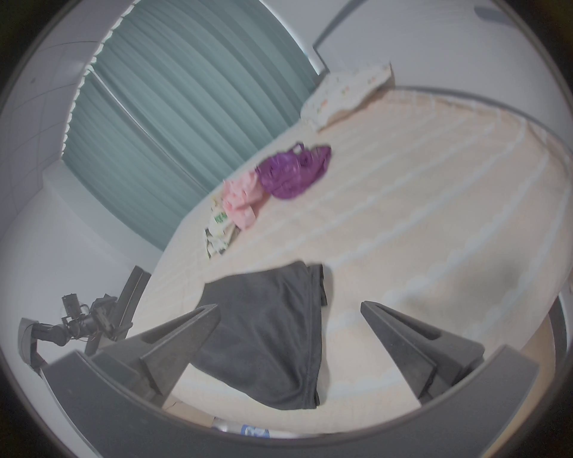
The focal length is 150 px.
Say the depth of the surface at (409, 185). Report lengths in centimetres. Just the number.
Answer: 20.9
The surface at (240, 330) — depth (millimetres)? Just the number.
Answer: 198
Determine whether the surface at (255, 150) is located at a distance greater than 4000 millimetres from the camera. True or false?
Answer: false
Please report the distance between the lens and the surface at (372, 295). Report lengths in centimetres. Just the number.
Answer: 15.9
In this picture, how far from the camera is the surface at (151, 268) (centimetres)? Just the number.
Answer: 201.1
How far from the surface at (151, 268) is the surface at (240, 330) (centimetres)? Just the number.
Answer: 286.5
